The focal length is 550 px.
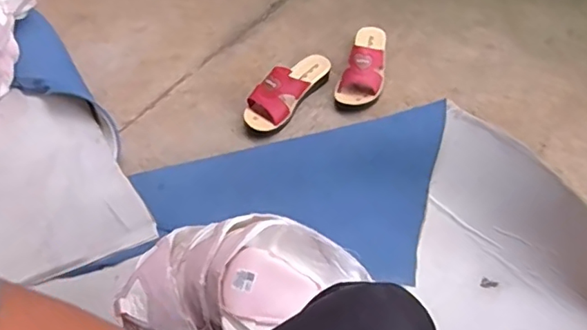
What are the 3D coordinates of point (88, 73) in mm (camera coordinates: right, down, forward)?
(-440, -197, 1178)

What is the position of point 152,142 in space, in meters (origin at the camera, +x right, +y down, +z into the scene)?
(-0.271, -0.043, 1.051)

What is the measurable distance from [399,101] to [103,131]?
57.7 cm

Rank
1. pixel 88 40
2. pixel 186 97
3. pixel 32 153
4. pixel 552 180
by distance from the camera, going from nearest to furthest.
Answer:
1. pixel 552 180
2. pixel 32 153
3. pixel 186 97
4. pixel 88 40

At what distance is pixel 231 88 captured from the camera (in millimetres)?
1119

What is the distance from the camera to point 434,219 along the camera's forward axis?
0.926m

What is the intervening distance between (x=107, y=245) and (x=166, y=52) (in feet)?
1.547

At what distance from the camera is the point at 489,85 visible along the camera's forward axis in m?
1.120

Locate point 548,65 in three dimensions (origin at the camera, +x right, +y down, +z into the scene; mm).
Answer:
(528, -207, 1134)

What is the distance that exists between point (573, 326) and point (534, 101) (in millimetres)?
449

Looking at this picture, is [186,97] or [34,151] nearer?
[34,151]

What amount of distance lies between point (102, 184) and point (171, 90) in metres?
0.263

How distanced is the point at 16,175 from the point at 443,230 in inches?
30.13

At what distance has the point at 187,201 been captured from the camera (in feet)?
3.118

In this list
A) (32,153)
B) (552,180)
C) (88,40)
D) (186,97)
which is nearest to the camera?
(552,180)

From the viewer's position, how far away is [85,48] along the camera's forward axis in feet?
4.021

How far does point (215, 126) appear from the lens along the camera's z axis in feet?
3.484

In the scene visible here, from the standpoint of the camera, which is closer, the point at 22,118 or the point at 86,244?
the point at 86,244

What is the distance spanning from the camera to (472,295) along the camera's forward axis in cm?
85.7

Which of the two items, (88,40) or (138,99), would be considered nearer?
(138,99)

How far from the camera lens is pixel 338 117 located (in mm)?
1087

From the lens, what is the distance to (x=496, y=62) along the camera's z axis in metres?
1.157

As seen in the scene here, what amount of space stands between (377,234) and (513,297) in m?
0.231
